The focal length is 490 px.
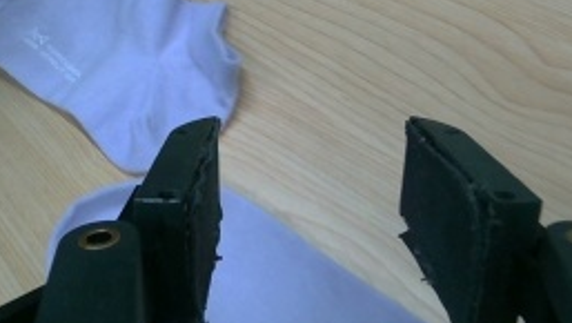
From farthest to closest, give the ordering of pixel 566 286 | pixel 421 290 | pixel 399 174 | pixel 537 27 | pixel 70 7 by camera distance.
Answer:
pixel 70 7
pixel 537 27
pixel 399 174
pixel 421 290
pixel 566 286

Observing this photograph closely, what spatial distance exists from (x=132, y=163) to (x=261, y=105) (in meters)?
0.058

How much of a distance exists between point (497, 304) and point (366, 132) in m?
0.118

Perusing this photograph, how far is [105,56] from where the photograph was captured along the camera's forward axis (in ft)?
0.735

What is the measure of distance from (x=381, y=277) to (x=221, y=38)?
0.396 feet

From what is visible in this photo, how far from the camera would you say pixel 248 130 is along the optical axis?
0.652 feet

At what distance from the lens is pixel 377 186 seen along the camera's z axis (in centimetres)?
17.8

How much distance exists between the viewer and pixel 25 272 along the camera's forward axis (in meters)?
0.180

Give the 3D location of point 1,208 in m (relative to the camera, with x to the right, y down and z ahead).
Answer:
(-0.118, 0.019, 0.197)

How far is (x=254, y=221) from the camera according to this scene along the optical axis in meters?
0.176

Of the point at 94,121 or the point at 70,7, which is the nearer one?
the point at 94,121

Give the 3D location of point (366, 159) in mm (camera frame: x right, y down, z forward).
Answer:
(30, -1, 184)

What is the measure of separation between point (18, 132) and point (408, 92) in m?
0.174

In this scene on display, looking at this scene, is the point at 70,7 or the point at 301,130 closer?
the point at 301,130

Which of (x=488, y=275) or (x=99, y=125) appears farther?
(x=99, y=125)

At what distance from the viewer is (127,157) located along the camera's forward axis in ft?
0.649

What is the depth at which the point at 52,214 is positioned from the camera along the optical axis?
19.2 centimetres

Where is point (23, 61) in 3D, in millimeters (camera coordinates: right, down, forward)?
(-130, -49, 231)

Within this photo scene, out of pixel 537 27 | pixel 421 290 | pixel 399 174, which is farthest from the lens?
pixel 537 27

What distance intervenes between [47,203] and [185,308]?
0.471ft

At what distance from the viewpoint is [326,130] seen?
0.634 feet

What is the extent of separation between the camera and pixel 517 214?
0.071 metres

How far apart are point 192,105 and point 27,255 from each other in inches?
3.40
